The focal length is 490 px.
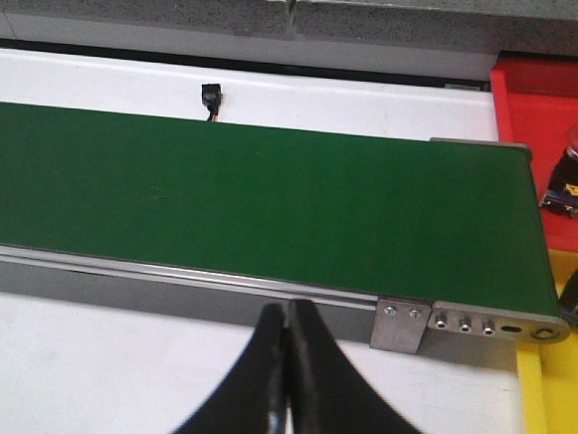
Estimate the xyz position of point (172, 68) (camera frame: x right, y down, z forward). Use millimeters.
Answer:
(-140, -179, 587)

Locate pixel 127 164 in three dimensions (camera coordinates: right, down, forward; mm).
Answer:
(-129, -42, 391)

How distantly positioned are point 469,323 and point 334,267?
8.9 centimetres

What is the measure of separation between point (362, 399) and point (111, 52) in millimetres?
626

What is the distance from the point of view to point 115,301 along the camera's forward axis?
379mm

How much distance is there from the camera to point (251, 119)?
52.5 cm

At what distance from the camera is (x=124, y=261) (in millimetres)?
335

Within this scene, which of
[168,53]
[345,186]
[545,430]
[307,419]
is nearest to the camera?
[307,419]

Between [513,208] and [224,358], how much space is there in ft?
0.771

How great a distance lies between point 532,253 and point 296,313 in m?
0.274

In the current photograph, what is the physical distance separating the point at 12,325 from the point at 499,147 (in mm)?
406

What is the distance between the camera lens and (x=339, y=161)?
15.21 inches

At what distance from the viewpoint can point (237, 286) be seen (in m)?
0.329

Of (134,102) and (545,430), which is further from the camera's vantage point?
(134,102)

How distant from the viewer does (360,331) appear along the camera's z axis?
351 mm

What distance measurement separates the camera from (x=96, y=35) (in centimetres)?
59.2

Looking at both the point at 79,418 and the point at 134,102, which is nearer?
the point at 79,418

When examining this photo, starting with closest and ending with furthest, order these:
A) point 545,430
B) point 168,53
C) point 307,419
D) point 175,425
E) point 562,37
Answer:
point 307,419 < point 545,430 < point 175,425 < point 562,37 < point 168,53

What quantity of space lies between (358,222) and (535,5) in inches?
12.17

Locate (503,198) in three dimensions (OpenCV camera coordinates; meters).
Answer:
(0.156, -0.013, 0.358)

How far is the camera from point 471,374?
1.141 ft

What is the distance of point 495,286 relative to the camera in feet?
1.026

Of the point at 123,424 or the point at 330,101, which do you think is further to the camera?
the point at 330,101
